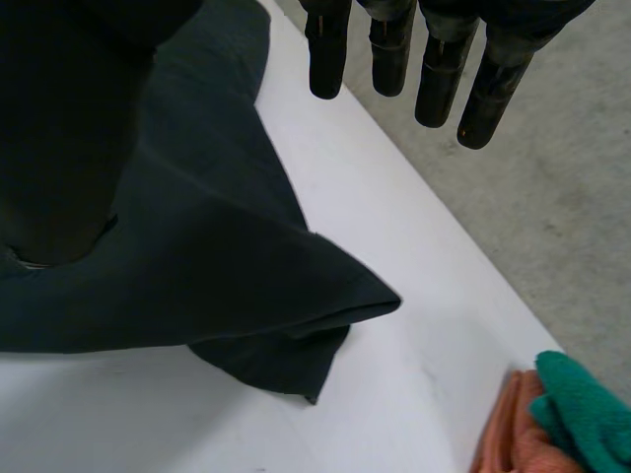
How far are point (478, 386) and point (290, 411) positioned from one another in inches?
9.52

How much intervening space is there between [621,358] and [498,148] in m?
0.38

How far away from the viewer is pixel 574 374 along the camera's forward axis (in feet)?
1.07

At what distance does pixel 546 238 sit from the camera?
24.43 inches

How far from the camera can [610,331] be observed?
599 millimetres

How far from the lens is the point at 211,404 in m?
0.21

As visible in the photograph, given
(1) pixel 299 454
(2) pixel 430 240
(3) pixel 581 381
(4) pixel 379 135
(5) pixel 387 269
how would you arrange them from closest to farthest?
(1) pixel 299 454, (3) pixel 581 381, (5) pixel 387 269, (2) pixel 430 240, (4) pixel 379 135

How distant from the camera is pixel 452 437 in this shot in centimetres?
31.9

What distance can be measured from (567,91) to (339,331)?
52.3 centimetres

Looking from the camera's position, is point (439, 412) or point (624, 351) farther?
point (624, 351)

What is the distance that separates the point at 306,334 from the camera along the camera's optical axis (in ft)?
0.92

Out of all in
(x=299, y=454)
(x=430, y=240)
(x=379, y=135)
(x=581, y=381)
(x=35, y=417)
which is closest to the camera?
(x=35, y=417)

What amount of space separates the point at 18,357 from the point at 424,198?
0.58 meters

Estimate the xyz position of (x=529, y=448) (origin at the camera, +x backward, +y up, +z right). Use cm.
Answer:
(-28.7, -16.1, 16.2)

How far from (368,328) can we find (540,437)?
0.15 m

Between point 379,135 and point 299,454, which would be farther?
point 379,135

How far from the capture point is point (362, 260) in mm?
393

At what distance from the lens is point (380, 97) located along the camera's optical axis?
2.366 ft

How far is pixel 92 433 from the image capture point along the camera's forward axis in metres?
0.17

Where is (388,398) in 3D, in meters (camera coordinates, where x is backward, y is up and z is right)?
(-0.300, -0.128, 0.060)

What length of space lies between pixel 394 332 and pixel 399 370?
0.123 feet

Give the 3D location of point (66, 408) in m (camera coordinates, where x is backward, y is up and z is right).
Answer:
(-0.169, -0.077, -0.108)

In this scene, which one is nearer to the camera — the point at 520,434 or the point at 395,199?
the point at 520,434
